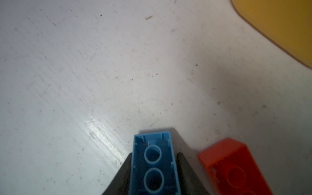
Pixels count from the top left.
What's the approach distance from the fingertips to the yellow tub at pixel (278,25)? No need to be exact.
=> Along the tool axis, the yellow tub at pixel (278,25) sits beyond the tool tip by 6 centimetres.
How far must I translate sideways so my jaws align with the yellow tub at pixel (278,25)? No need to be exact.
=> Laterally, the yellow tub at pixel (278,25) lies away from the gripper tips by 12 centimetres right.
